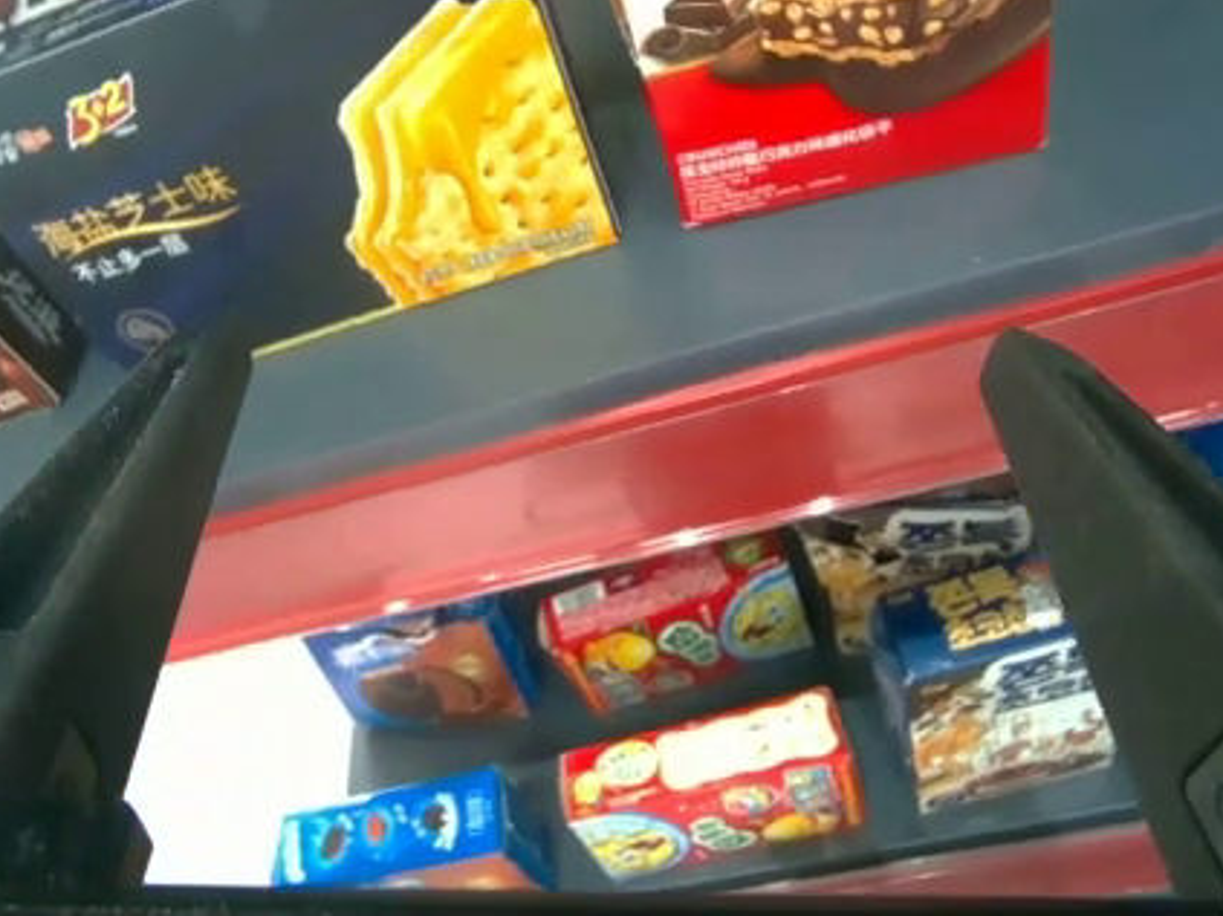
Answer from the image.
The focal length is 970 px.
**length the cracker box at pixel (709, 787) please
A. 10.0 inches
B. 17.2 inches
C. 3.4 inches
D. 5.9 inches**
D. 5.9 inches

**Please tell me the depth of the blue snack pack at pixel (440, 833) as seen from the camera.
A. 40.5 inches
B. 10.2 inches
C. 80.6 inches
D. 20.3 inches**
D. 20.3 inches

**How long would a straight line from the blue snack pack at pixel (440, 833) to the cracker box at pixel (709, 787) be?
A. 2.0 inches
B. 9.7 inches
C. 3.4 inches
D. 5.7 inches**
D. 5.7 inches

